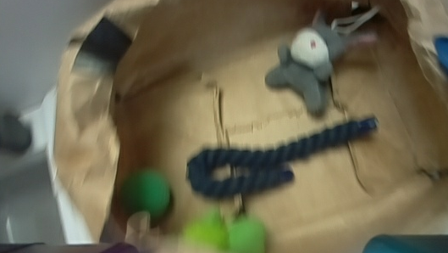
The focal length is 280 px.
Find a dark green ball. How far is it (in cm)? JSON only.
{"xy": [147, 193], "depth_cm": 22.8}
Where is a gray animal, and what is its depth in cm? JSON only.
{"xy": [311, 64], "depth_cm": 21.4}
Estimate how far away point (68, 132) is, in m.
0.159
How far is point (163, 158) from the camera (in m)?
0.250
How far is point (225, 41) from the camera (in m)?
0.256
